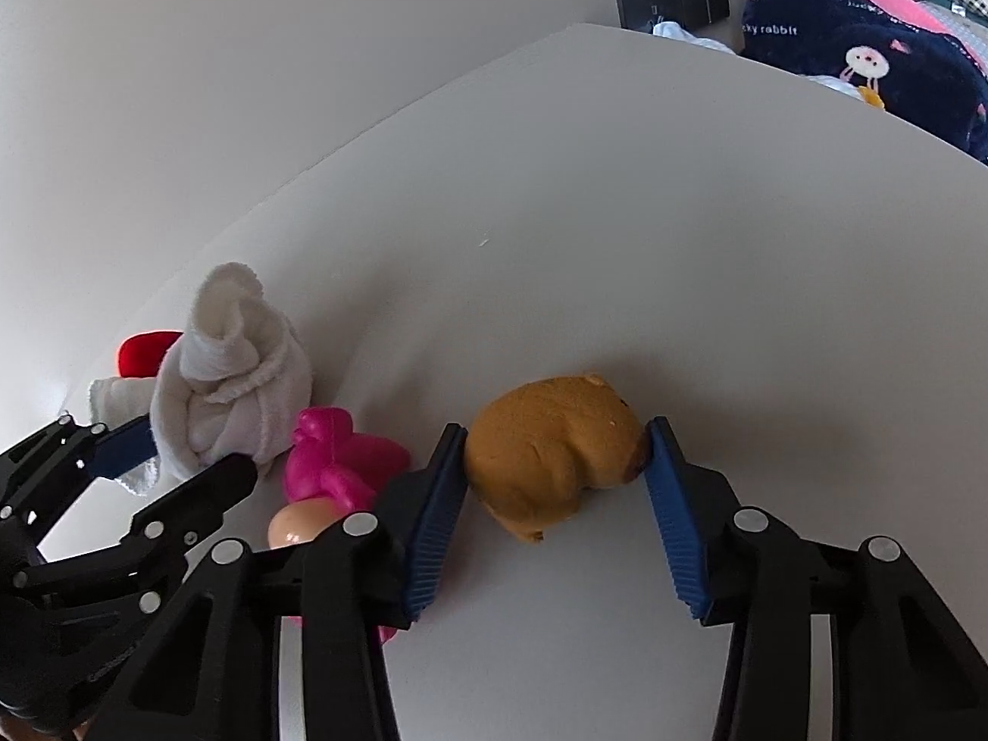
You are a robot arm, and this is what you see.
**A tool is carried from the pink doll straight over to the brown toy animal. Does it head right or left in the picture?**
Right

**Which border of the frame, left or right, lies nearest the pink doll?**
Left

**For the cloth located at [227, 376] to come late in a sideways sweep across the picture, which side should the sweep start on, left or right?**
Right

